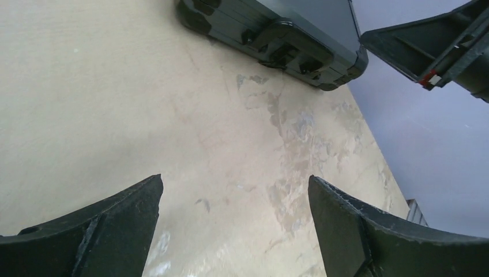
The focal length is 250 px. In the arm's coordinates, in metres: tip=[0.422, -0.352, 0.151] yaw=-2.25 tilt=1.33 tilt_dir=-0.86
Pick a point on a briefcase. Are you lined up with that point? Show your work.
Briefcase: at (297, 34)
Where the gripper would land if lowered vertically: (158, 210)
Gap right in the image ≈ 0.108 m
Gap up in the image ≈ 0.216 m
Image right, in the arm's axes = (cos(yaw), sin(yaw)) = (cos(-2.25), sin(-2.25)) = (-0.628, -0.778)
Image up, in the arm's axes = (-sin(yaw), cos(yaw)) = (0.778, -0.628)
Move = gap right * image right + gap up * image up = 0.108 * (-0.628, -0.778) + 0.216 * (0.778, -0.628) = (0.100, -0.220) m
New position = tip + move = (0.422, -0.352) + (0.100, -0.220) = (0.522, -0.572) m
Distance to move = sqrt(0.100^2 + (-0.220)^2) = 0.242 m
Lined up (within 0.02 m)? 0.242 >= 0.02, so no
